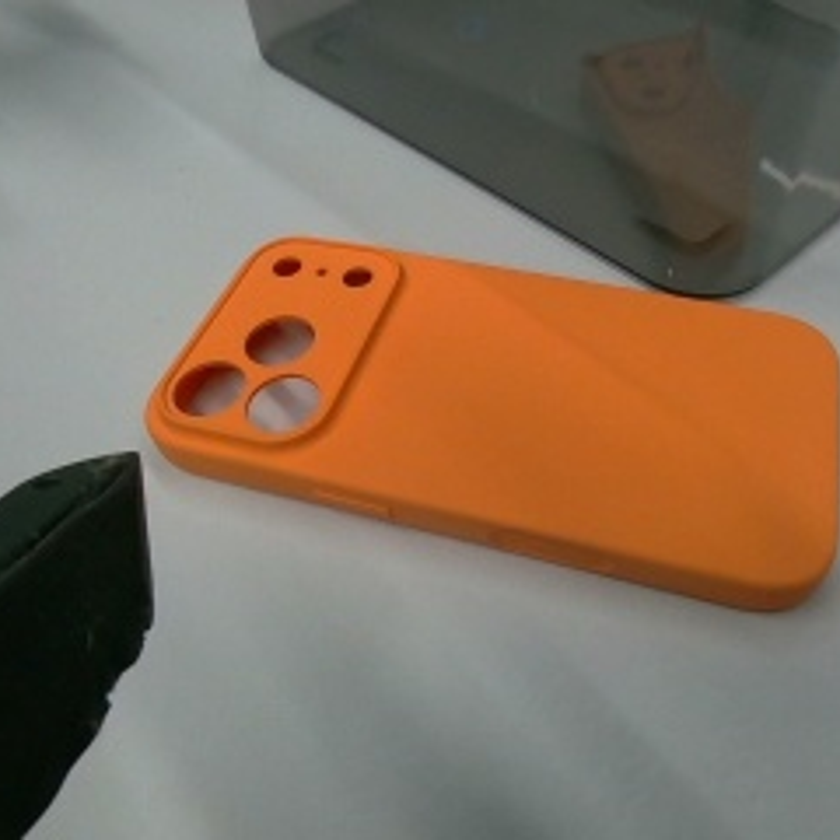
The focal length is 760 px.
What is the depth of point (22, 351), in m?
0.210
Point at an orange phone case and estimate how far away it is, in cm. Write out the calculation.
Location: (572, 421)
Edge pixels: (202, 328), (839, 480)
Size in pixels = √((839 - 202)² + (480 - 328)²) = 655 px
Actual size ≈ 14.7 cm
Distance from the camera = focal length × actual size / size in pixels = 760 × 14.7 / 655 = 17.1 cm
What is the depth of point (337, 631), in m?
0.152
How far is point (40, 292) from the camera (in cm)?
22.5
